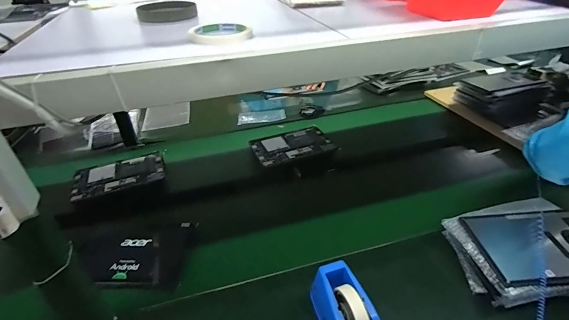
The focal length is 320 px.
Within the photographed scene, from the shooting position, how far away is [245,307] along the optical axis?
60.9cm

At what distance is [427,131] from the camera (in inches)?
45.49

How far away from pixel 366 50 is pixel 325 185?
1.794ft

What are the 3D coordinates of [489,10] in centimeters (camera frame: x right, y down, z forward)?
(36.2, -26.4, 57.3)

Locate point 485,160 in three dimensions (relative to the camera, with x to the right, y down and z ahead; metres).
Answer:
(0.635, 0.002, 1.027)

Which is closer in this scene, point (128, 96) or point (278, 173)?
point (128, 96)

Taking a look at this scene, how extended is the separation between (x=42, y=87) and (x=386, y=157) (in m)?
0.889

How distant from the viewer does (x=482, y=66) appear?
1.697 m

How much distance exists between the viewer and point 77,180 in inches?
36.78

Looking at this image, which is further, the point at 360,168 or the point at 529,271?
the point at 360,168

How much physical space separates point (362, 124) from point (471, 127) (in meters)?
0.383

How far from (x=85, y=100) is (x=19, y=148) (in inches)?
44.29

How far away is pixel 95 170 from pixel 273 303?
72.0cm

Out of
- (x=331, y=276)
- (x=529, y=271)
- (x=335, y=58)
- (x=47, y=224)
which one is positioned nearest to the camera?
(x=335, y=58)

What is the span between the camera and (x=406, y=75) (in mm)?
1445

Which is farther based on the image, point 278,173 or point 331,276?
point 278,173

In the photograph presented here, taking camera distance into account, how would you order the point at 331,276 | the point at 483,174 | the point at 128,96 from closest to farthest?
the point at 128,96 → the point at 331,276 → the point at 483,174

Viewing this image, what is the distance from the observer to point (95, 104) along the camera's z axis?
38.6cm

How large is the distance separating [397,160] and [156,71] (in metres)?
0.813

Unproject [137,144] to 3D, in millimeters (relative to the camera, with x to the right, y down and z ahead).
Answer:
(-528, -56, 1121)

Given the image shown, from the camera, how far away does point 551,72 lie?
4.722 feet

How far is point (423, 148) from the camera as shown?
105.9cm

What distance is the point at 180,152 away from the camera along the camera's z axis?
1083mm
